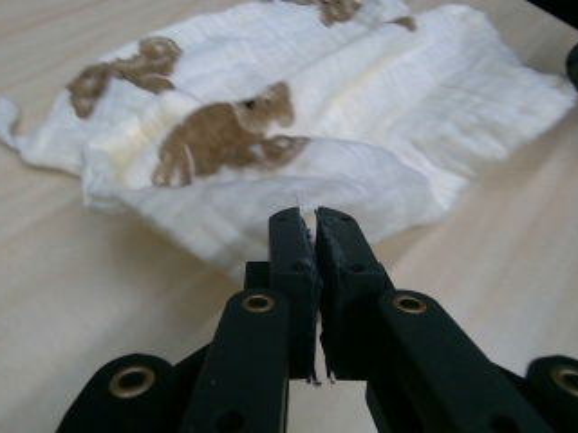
i need the depth for the surface at (345,91)
A. 4.3 inches B. 28.8 inches C. 15.3 inches D. 8.1 inches

D

Please determine whether the surface at (40,347) is closer to the camera than the surface at (100,119).
A. No B. Yes

B

I'd like the distance from the camera to the surface at (396,280).
A. 10.7 inches B. 25.3 inches C. 7.0 inches D. 16.5 inches

C

So how far away from us is the surface at (569,38) in this picture?
A. 12.4 inches B. 7.1 inches

A

Give the 3D distance separating the surface at (517,309) and the surface at (100,119).
A. 21.0 inches B. 13.2 inches C. 8.4 inches

C

Camera-to-surface at (129,311) range?
A. 5.8 inches B. 16.5 inches C. 27.7 inches D. 9.8 inches

A

